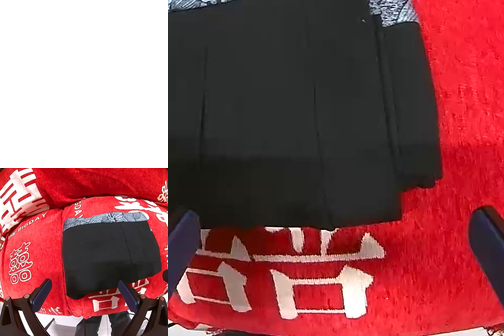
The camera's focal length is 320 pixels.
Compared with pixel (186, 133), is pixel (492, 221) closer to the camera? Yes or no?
Yes

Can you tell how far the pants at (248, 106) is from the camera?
The pants at (248, 106) sits about 18.9 cm away.

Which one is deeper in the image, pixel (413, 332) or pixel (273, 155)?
Pixel (413, 332) sits farther back.

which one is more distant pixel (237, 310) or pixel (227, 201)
It's pixel (237, 310).

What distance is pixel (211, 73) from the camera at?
Somewhere near 19.4 cm.

